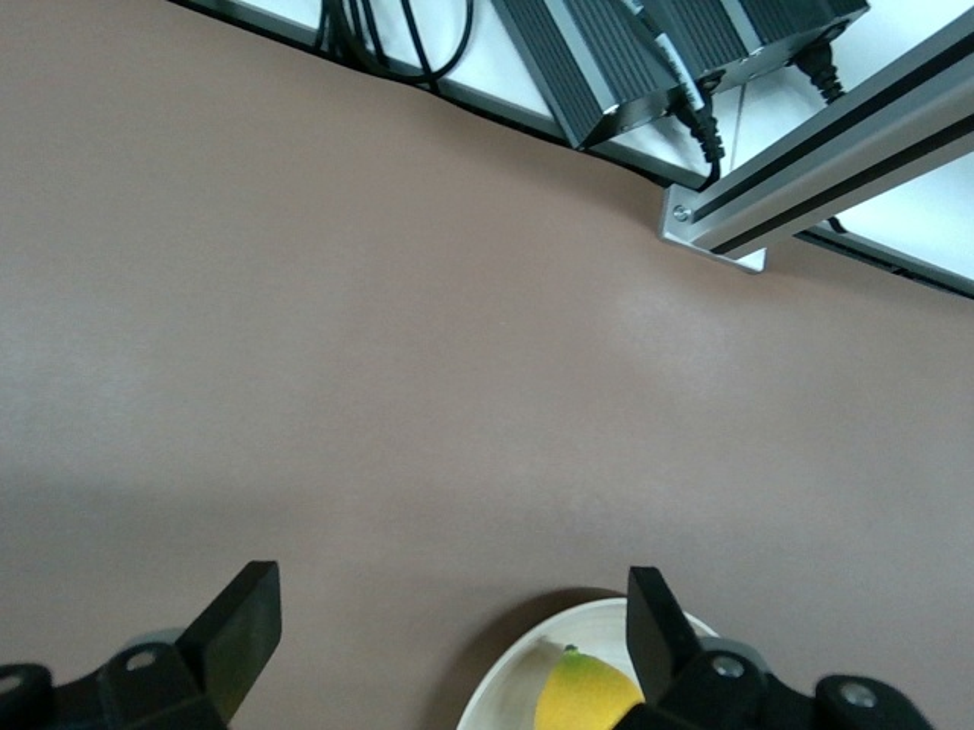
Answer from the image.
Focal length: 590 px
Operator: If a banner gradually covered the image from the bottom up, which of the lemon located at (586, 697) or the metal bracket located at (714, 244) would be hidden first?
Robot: the lemon
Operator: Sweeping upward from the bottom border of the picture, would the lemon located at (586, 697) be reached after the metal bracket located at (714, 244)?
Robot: no
